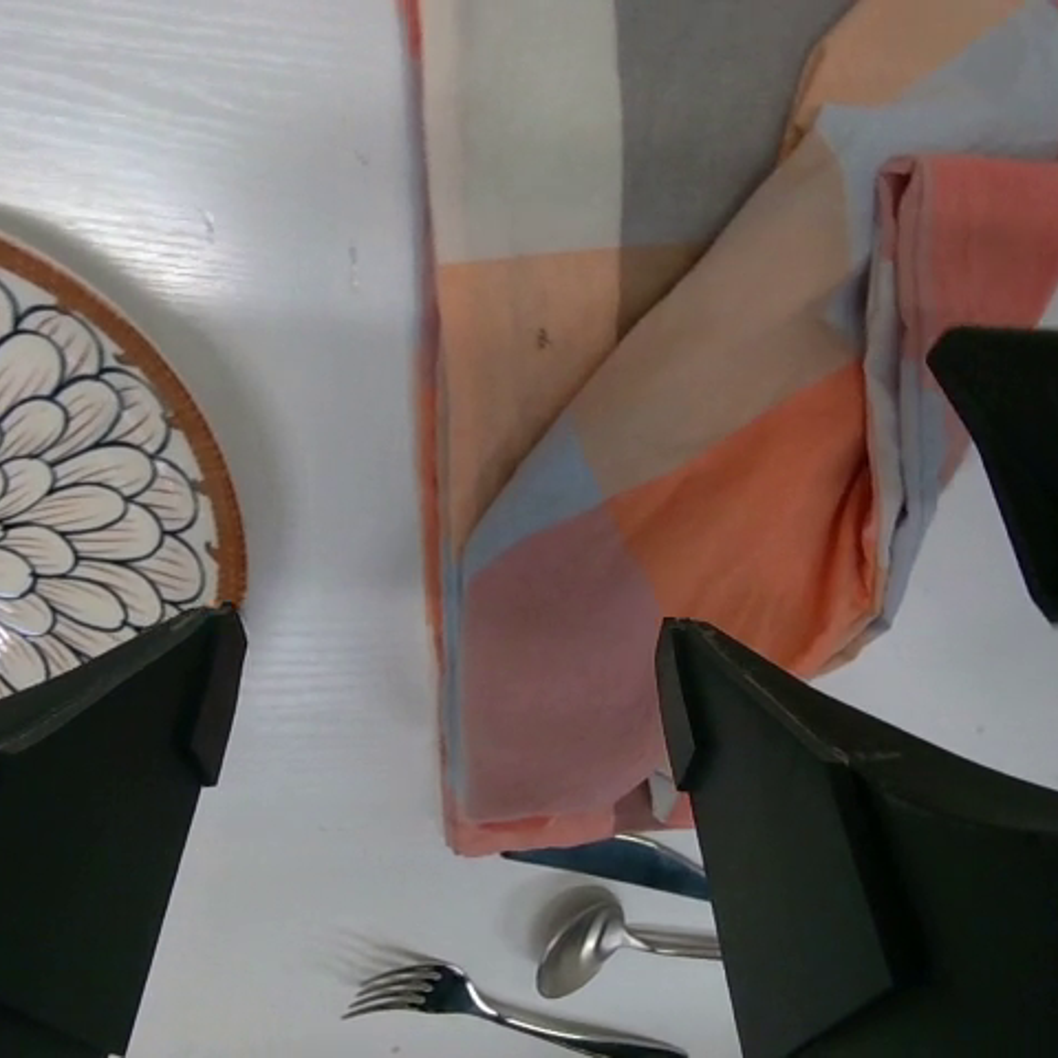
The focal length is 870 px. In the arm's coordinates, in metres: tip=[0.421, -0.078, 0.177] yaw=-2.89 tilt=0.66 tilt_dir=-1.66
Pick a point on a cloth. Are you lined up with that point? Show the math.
Cloth: at (666, 428)
Where the gripper would land, going straight down: (348, 468)
Gap right in the picture ≈ 0.102 m
Gap up in the picture ≈ 0.015 m
Picture right, in the arm's axes = (cos(yaw), sin(yaw)) = (cos(-2.89), sin(-2.89)) = (-0.969, -0.249)
Picture up, in the arm's axes = (-sin(yaw), cos(yaw)) = (0.249, -0.969)
Move = gap right × picture right + gap up × picture up = 0.102 × (-0.969, -0.249) + 0.015 × (0.249, -0.969) = (-0.095, -0.040) m
Target = tip + move = (0.421, -0.078) + (-0.095, -0.040) = (0.326, -0.118) m
Distance to move = √((-0.095)² + (-0.040)²) = 0.103 m
Lined up (within 0.02 m)? 0.103 ≥ 0.02, so no
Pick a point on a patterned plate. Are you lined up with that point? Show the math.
Patterned plate: at (5, 490)
Where the gripper would land, going straight down: (348, 468)
Gap right in the picture ≈ -0.107 m
Gap up in the picture ≈ -0.001 m
Picture right, in the arm's axes = (cos(yaw), sin(yaw)) = (cos(-2.89), sin(-2.89)) = (-0.969, -0.249)
Picture up, in the arm's axes = (-sin(yaw), cos(yaw)) = (0.249, -0.969)
Move = gap right × picture right + gap up × picture up = -0.107 × (-0.969, -0.249) + (-0.001) × (0.249, -0.969) = (0.103, 0.028) m
Target = tip + move = (0.421, -0.078) + (0.103, 0.028) = (0.524, -0.050) m
Distance to move = √(0.103² + 0.028²) = 0.107 m
Lined up (within 0.02 m)? 0.107 ≥ 0.02, so no
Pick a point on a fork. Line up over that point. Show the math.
Fork: at (430, 986)
Where the gripper would land, going straight down: (348, 468)
Gap right in the picture ≈ 0.029 m
Gap up in the picture ≈ -0.234 m
Picture right, in the arm's axes = (cos(yaw), sin(yaw)) = (cos(-2.89), sin(-2.89)) = (-0.969, -0.249)
Picture up, in the arm's axes = (-sin(yaw), cos(yaw)) = (0.249, -0.969)
Move = gap right × picture right + gap up × picture up = 0.029 × (-0.969, -0.249) + (-0.234) × (0.249, -0.969) = (-0.086, 0.220) m
Target = tip + move = (0.421, -0.078) + (-0.086, 0.220) = (0.335, 0.142) m
Distance to move = √((-0.086)² + 0.220²) = 0.236 m
Lined up already (within 0.02 m)? 0.236 ≥ 0.02, so no
